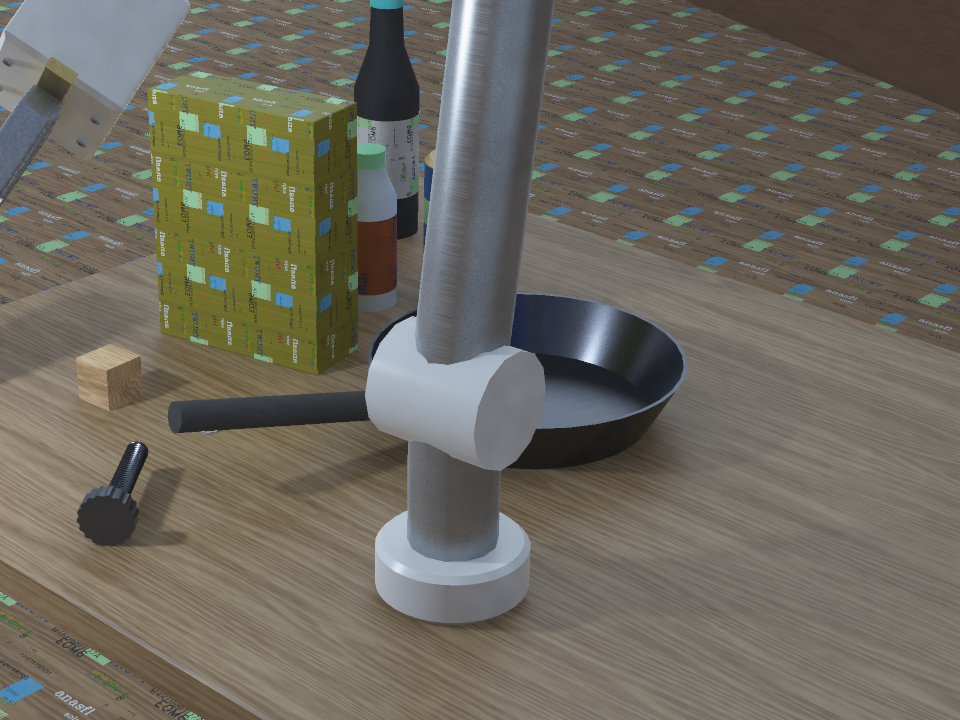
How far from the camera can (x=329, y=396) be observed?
1.285m

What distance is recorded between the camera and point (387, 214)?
152.4 cm

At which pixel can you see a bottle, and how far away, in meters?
(391,107), 1.650 meters

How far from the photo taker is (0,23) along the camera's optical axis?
220.56 inches

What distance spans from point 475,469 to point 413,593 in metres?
0.087

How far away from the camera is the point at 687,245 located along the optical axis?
4.060 m

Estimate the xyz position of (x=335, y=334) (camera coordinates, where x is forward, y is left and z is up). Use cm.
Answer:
(144.7, 11.4, 2.0)

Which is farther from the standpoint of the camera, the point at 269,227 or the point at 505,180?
the point at 269,227

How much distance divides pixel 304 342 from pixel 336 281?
5.4 cm

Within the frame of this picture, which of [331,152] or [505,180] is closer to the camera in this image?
[505,180]

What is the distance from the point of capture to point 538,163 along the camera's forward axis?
14.890ft

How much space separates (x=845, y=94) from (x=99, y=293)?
3.869 metres

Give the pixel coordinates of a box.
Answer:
[256,219]

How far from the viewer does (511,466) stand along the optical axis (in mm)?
1306

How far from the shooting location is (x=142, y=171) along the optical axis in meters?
4.416

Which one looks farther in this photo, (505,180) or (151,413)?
(151,413)

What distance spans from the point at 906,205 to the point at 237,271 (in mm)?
3141

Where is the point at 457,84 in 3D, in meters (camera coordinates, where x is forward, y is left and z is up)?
(1.032, 0.013, 0.155)

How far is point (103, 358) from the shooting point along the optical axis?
1.379 m
